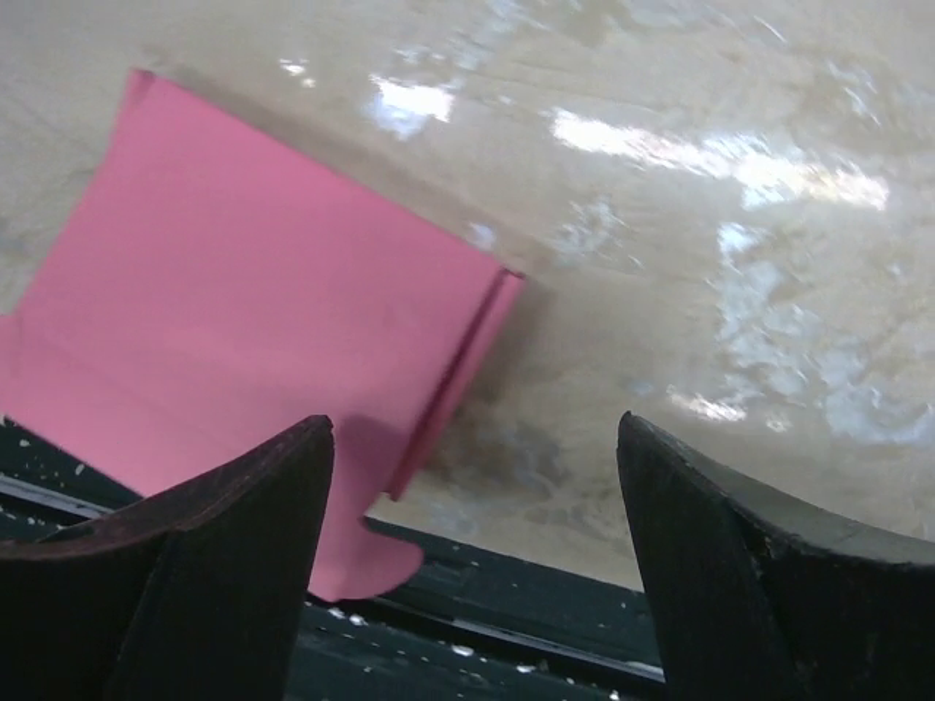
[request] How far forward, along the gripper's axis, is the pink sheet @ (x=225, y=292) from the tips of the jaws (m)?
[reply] approx. 0.035 m
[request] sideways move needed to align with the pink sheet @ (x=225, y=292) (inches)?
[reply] left by 2.7 in
